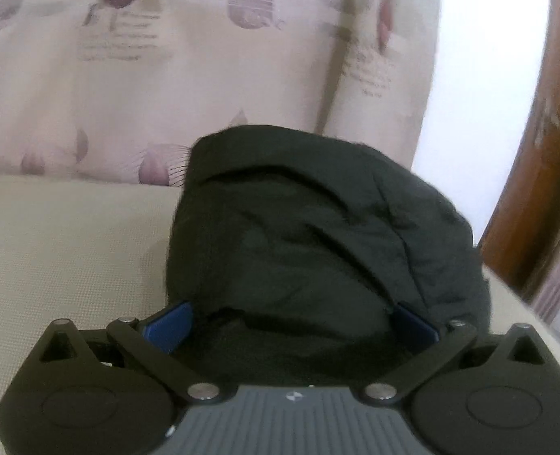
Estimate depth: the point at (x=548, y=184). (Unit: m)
approximately 0.771 m
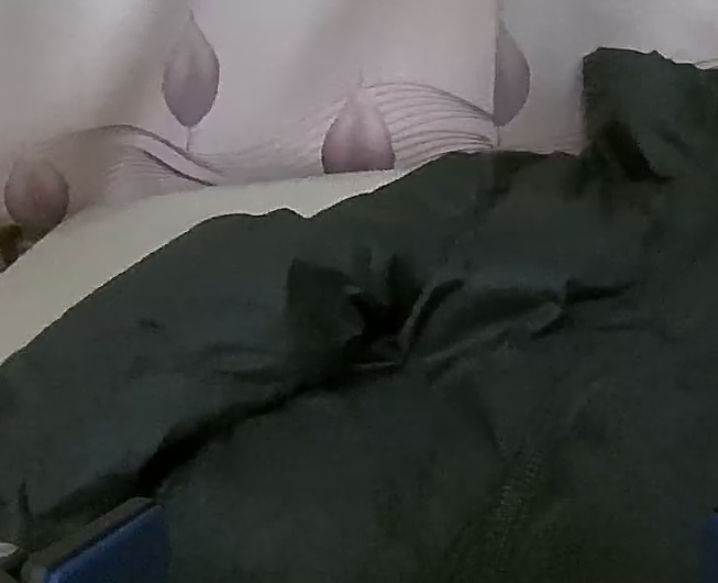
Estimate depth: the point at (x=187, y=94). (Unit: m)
approximately 0.666 m
